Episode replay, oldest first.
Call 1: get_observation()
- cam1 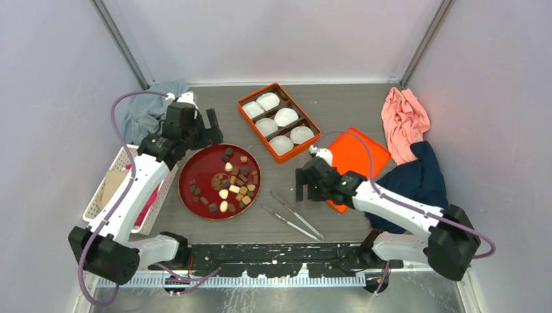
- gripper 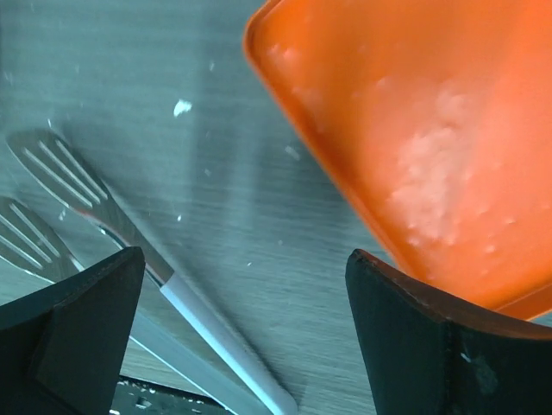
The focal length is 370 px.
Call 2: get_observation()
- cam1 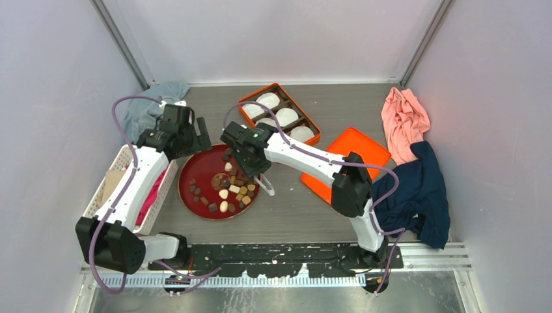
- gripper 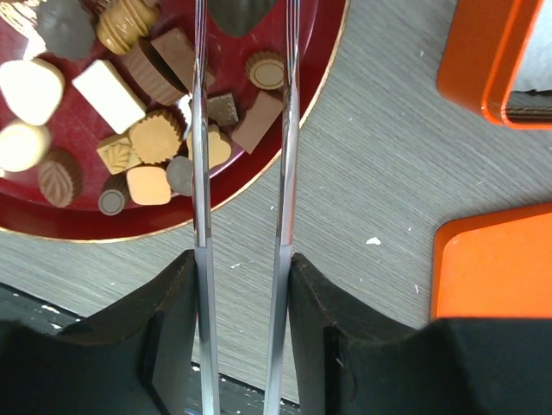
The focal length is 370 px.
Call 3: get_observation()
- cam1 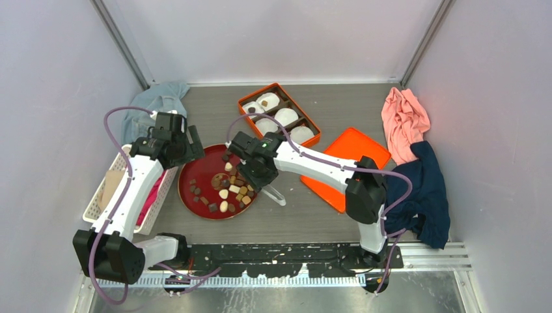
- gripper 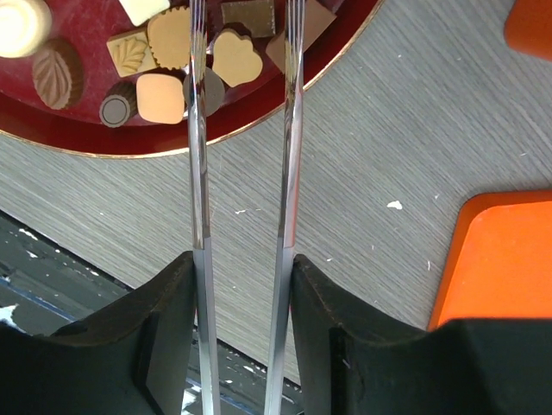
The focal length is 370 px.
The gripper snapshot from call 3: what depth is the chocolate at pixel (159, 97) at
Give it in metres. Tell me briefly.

It's about 0.202m away.

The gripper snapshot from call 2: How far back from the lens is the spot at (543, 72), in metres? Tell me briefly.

0.216m.

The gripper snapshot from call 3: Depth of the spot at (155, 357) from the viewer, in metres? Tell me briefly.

About 0.073m from the camera.

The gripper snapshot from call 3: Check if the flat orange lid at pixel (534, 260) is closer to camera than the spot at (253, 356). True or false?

true

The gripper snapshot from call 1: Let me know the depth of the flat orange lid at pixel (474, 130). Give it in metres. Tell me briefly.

Estimated at 0.186m.

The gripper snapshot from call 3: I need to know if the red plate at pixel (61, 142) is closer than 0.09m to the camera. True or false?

false

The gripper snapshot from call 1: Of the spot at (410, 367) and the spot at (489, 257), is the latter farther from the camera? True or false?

true

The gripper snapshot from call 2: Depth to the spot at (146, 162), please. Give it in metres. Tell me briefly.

It's 0.228m away.

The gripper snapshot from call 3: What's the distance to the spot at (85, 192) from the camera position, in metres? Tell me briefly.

About 0.248m.

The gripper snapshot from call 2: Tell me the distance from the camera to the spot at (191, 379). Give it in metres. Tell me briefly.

0.347m.

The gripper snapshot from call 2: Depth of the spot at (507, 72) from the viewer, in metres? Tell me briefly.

Close to 0.173m.

